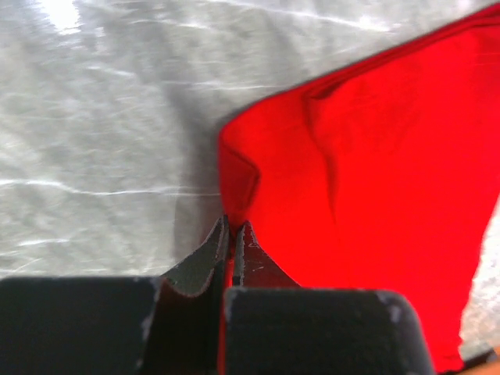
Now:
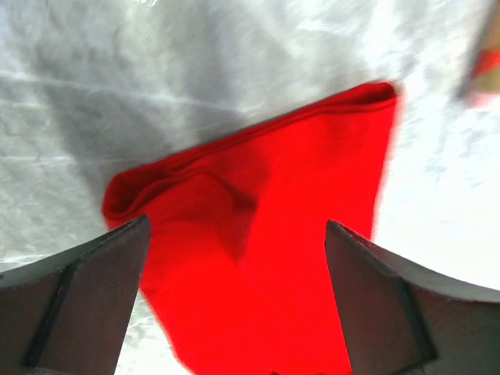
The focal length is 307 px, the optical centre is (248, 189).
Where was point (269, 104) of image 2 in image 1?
[412, 21]
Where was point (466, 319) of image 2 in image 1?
on the gripper
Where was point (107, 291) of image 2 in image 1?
on the gripper
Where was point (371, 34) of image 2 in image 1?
out of view
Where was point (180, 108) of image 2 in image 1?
[322, 27]
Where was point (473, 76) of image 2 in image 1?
out of view
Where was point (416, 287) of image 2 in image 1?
on the gripper
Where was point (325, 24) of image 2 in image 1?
out of view
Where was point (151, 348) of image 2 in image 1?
hidden
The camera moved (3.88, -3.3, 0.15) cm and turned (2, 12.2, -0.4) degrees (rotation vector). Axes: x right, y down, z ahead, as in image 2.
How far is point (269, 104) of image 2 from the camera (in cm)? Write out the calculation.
Same point in image 1: (412, 21)
Lens distortion: small
Without the rotation = (412, 21) rotated by (-2, -12.2, 0.4) degrees = (335, 49)
Parallax in x = 335 − 269 = 66 px
Pixels from centre = 335 − 248 = 87 px
Depth = (focal length × move right − pixels from centre × move ahead) ÷ parallax = (307 × 3.88 − 87 × 0.15) ÷ 66 = (1191.16 − 13.05) ÷ 66 = 1178.11 ÷ 66 = 17.9 cm
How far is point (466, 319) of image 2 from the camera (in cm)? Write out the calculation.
Same point in image 1: it moves with the camera, so can't triangulate
Depth by eye ≈ 5.2 cm
